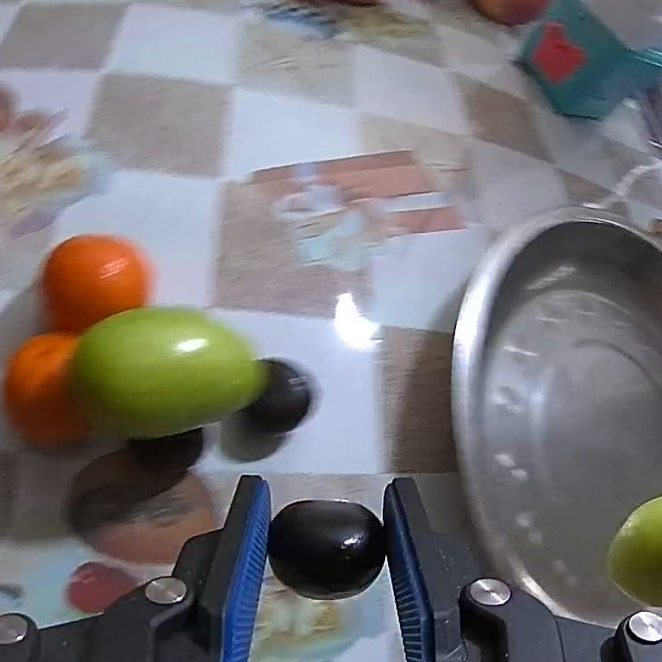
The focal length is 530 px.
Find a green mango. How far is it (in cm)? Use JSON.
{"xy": [150, 372], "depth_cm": 12.9}
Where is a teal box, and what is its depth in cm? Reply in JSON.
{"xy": [577, 61], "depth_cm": 29.3}
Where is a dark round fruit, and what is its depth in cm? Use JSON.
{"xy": [327, 548], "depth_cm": 10.6}
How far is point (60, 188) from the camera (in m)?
0.196
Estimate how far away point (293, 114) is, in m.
0.245
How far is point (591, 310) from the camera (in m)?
0.262
